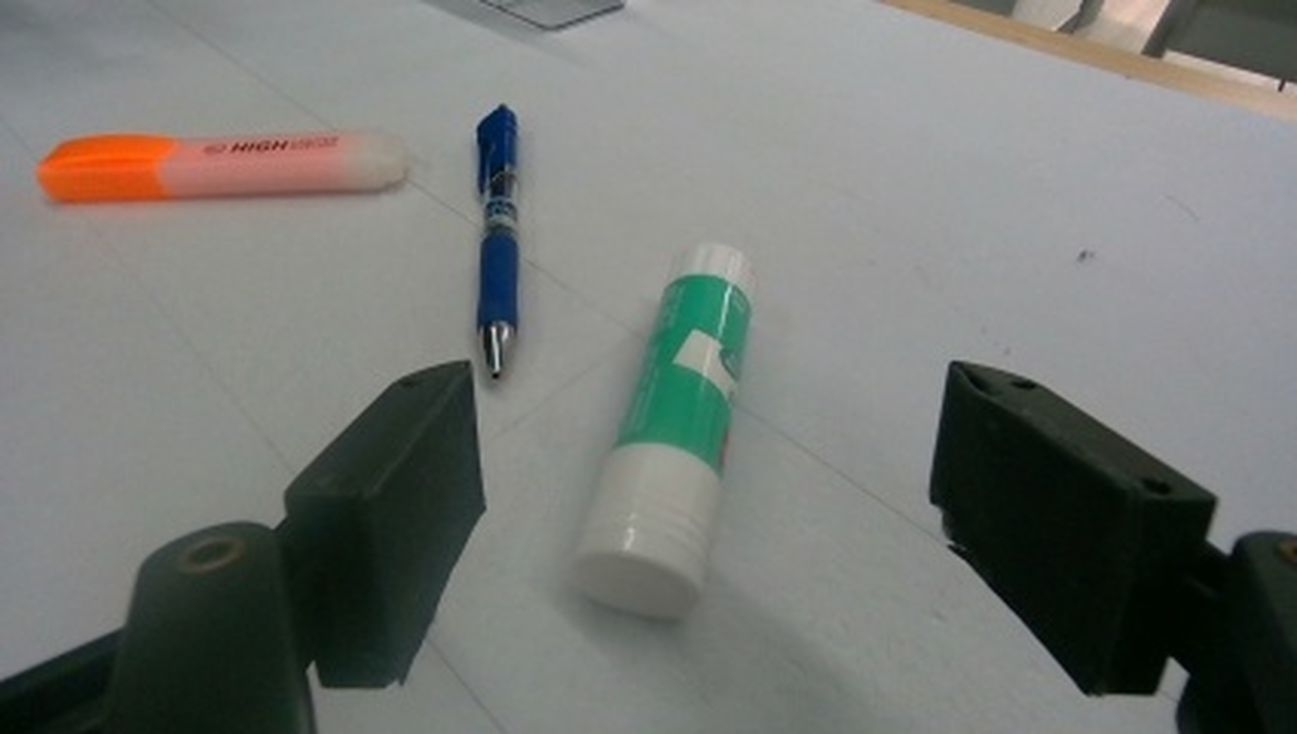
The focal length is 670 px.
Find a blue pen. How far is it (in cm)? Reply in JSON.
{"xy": [497, 129], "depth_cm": 25.2}
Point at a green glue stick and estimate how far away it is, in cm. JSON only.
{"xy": [646, 533], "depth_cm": 12.3}
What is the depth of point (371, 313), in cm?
19.7
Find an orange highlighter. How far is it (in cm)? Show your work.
Location: (123, 166)
Endpoints: (221, 140), (222, 195)
Size in pixels = sqrt((222 - 221)^2 + (195 - 140)^2) = 55 px
True size ≈ 2.0 cm
Depth = focal length * true size / size in pixels = 670 * 2.0 / 55 = 24.4 cm
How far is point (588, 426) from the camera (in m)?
0.170
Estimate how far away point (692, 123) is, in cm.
27.8
